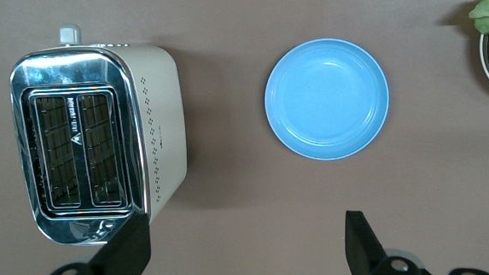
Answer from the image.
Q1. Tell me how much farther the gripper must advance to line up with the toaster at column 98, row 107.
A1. 9.6 in.

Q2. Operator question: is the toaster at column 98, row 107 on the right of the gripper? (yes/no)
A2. No.

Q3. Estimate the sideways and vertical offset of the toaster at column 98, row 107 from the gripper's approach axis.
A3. 8.0 in to the left, 0.9 in up.

